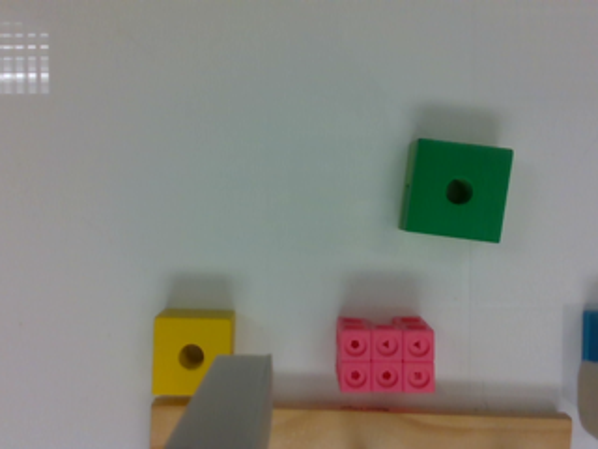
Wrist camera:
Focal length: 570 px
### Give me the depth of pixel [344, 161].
382 mm

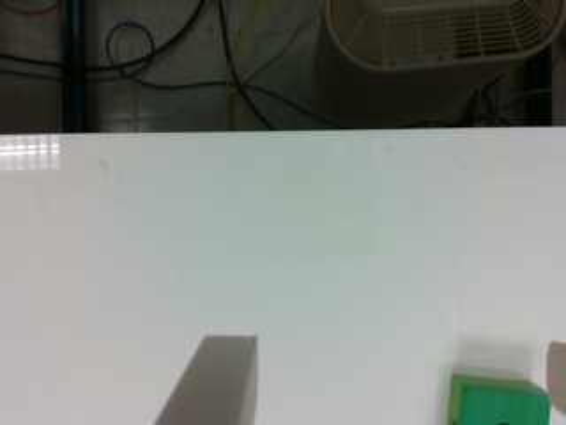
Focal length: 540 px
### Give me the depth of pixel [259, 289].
396 mm

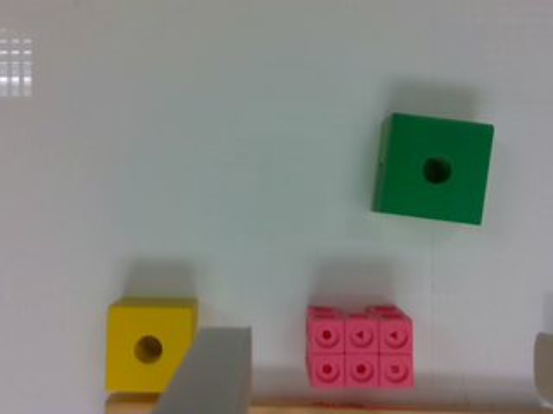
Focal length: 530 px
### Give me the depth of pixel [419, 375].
333 mm

